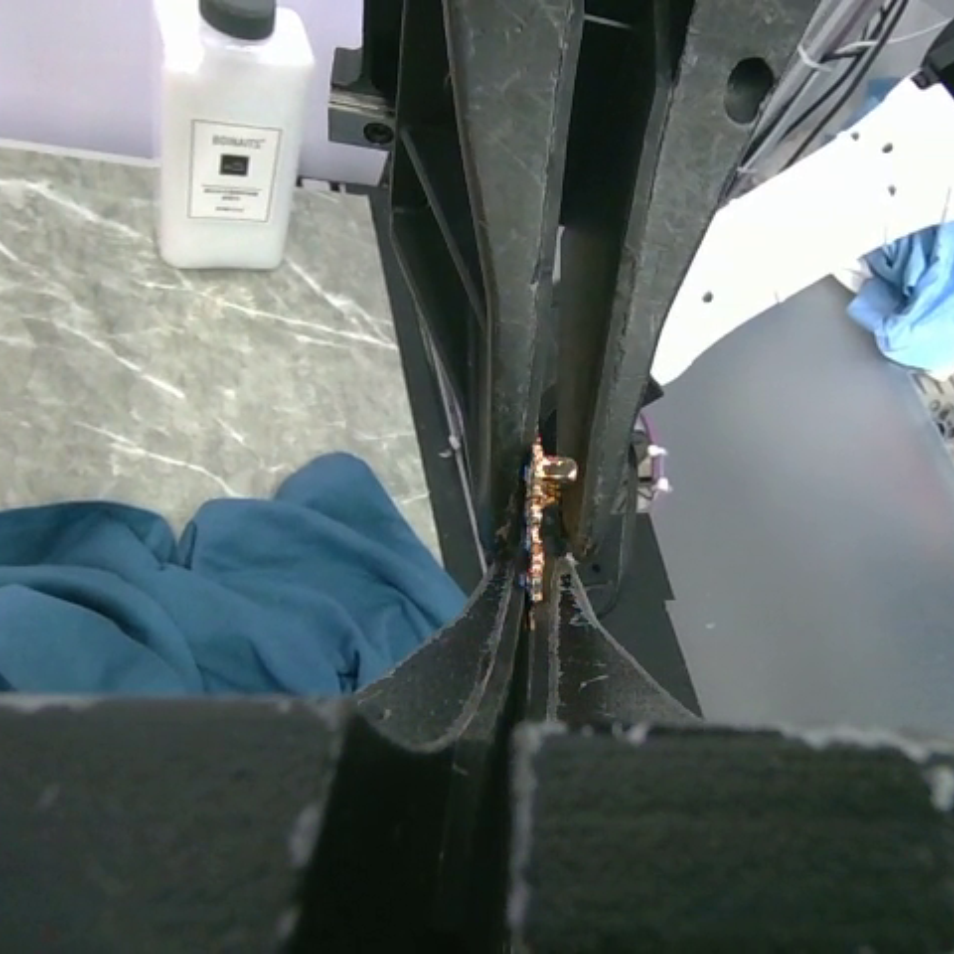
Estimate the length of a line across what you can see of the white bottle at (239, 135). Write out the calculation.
True size ≈ 7.3 cm
Edges: (159, 135), (301, 135)
Size in pixels = 301 - 159 = 142 px
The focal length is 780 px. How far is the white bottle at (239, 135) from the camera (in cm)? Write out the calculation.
Distance = focal length * true size / size in pixels = 780 * 7.3 / 142 = 40.1 cm
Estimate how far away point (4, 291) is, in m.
0.45
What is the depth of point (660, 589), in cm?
53.1
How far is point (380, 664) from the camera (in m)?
0.39
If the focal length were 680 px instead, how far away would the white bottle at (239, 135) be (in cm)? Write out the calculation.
Distance = focal length * true size / size in pixels = 680 * 7.3 / 142 = 35.0 cm
